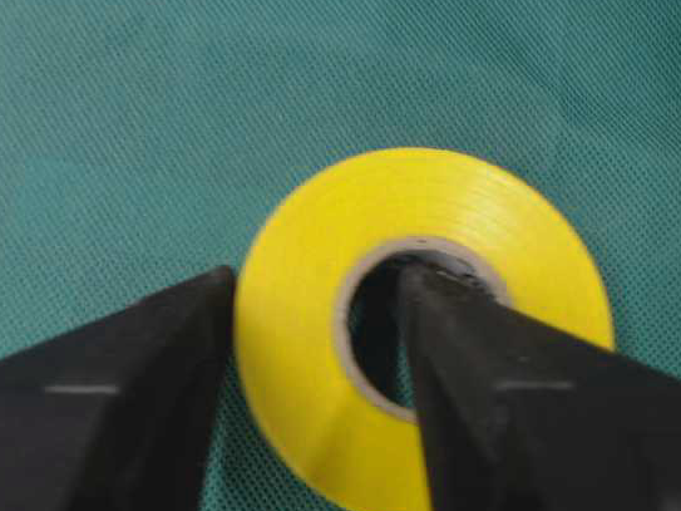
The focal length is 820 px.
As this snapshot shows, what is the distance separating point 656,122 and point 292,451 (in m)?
0.11

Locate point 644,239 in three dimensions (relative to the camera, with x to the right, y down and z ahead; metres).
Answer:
(0.067, -0.004, 0.181)

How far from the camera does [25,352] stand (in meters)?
0.10

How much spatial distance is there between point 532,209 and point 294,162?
0.05 meters

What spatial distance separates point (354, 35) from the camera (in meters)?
0.18

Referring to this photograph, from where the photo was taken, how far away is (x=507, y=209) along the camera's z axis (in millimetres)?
154

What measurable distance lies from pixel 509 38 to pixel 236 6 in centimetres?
6.2

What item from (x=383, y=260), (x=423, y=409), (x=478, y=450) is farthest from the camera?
(x=383, y=260)

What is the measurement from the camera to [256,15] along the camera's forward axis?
0.18 metres

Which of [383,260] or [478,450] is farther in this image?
[383,260]

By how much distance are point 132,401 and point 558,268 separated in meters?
0.09

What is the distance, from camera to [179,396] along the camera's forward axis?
122 mm

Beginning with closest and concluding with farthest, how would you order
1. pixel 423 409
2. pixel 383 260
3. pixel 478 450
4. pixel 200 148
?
1. pixel 478 450
2. pixel 423 409
3. pixel 383 260
4. pixel 200 148

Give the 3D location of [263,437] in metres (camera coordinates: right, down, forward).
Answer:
(-0.015, 0.036, 0.161)

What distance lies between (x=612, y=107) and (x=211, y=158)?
0.298 ft

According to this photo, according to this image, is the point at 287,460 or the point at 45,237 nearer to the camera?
the point at 287,460

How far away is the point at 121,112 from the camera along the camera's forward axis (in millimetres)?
170

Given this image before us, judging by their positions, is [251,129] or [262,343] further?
[251,129]

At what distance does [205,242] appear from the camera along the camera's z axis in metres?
0.17

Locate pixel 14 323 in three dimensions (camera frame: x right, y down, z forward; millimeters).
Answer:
(-64, 13, 160)

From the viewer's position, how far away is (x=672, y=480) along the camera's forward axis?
0.256 ft

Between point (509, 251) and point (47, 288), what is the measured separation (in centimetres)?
9.1

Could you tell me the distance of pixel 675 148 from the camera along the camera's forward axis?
0.606 feet
